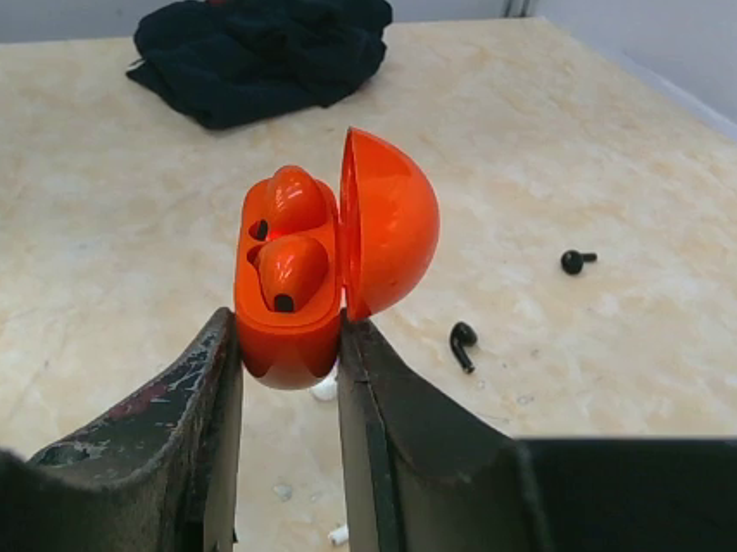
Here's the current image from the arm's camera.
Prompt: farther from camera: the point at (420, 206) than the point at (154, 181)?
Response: No

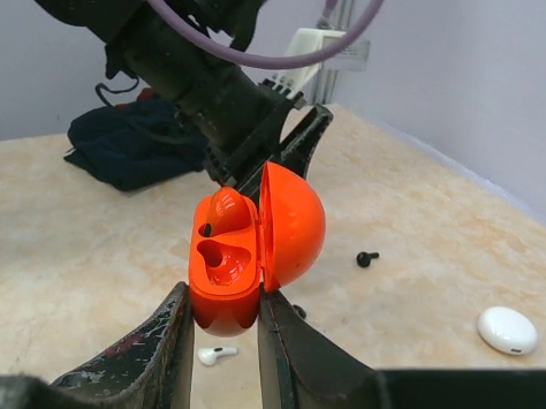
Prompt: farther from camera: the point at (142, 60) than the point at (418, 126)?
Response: No

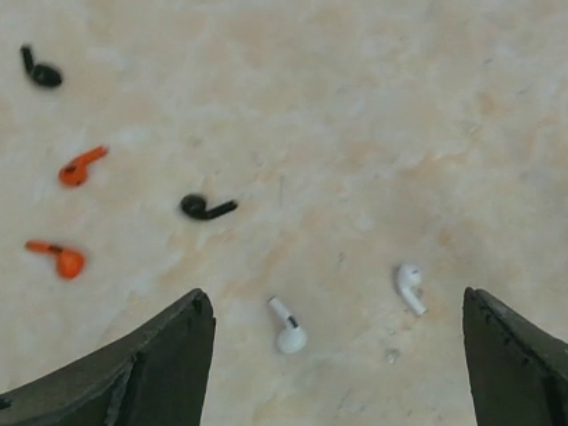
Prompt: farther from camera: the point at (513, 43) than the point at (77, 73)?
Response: Yes

